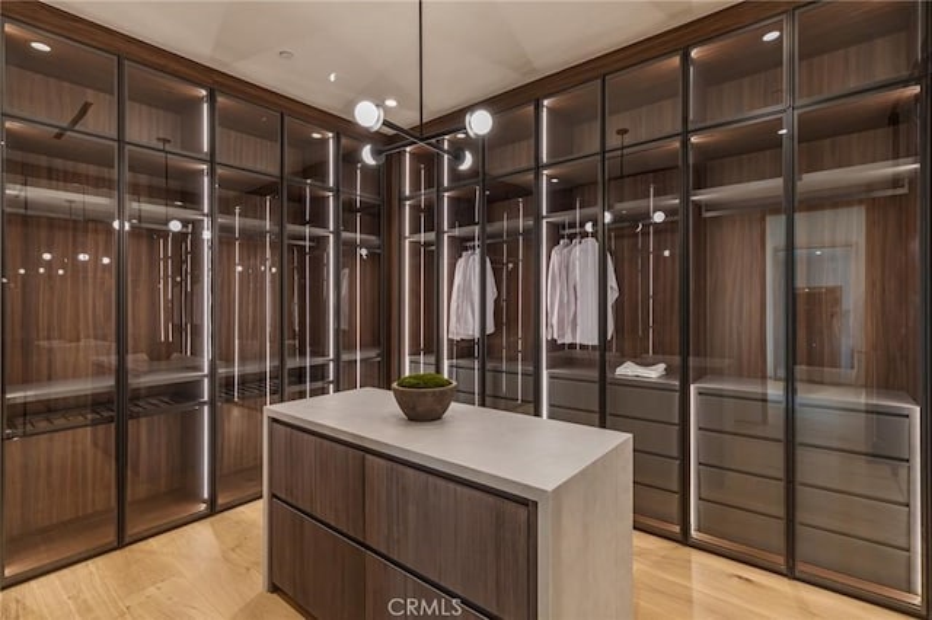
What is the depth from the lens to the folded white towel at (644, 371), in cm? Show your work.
Edges: (615, 368), (666, 371)
Actual span parallel to the image plane ≈ 33.4 cm
Apparent span = √((666 − 615)² + (371 − 368)²) = 51 px
Focal length ≈ 480 px
Distance from the camera = focal length × actual span ÷ apparent span = 480 × 33.4 ÷ 51 = 314.4 cm
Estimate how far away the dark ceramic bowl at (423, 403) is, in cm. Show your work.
Edges: (391, 391), (455, 391)
Actual span parallel to the image plane ≈ 26.9 cm
Apparent span = 455 − 391 = 64 px
Distance from the camera = focal length × actual span ÷ apparent span = 480 × 26.9 ÷ 64 = 201.8 cm
